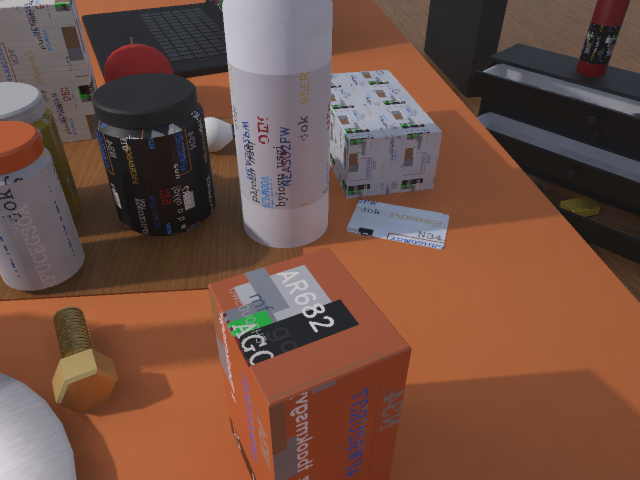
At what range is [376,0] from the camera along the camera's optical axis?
13.683 feet

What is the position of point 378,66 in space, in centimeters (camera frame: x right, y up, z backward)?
(8.8, 26.1, -80.0)

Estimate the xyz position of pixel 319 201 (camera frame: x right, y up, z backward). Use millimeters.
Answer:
(0, 32, -440)

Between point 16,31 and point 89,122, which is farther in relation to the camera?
point 89,122

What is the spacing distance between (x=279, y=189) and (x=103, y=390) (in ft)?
0.619

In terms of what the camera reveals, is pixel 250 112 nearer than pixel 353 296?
No

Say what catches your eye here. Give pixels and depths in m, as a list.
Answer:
- bolt (80, 364): 0.316 m

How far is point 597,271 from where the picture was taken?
434mm

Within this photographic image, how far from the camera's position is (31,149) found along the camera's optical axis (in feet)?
1.159

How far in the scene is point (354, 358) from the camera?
0.210 m

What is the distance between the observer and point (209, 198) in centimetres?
47.1

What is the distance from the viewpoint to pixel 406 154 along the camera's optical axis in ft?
1.635

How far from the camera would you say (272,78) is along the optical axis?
361mm

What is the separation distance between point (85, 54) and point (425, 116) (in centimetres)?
36.9

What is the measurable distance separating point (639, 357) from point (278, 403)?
289 mm

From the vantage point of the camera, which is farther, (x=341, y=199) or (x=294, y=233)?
(x=341, y=199)

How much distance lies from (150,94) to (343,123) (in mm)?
177

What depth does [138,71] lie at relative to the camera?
0.619m
